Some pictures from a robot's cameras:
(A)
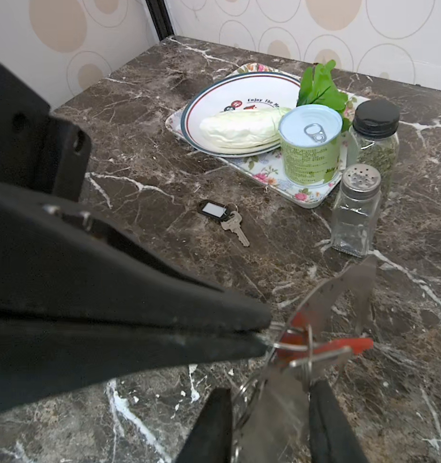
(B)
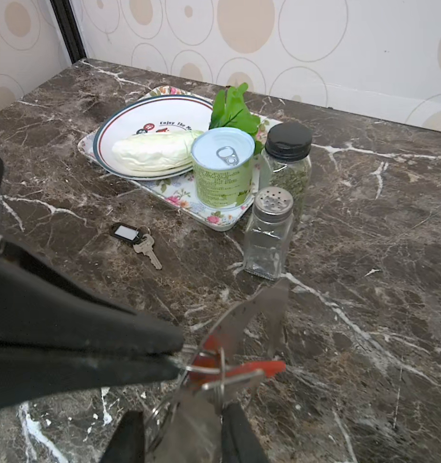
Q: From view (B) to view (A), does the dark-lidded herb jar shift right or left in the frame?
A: right
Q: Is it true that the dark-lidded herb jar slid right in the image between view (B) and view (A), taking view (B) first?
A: yes
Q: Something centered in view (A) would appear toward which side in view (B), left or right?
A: left
